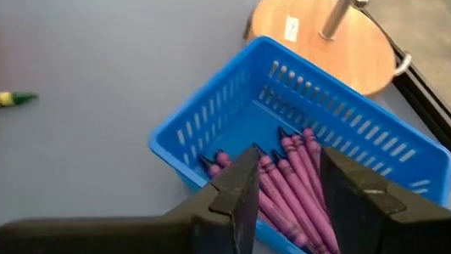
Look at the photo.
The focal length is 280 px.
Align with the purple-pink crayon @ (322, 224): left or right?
right
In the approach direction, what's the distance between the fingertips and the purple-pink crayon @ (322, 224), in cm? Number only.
4.5
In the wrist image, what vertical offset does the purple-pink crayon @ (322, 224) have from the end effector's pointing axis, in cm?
down by 7.1
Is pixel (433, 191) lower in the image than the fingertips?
yes
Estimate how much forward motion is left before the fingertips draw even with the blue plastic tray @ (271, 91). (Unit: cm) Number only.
11.4
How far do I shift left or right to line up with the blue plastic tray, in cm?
left by 0.3
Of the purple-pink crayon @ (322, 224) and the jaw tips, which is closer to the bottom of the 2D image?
the purple-pink crayon @ (322, 224)
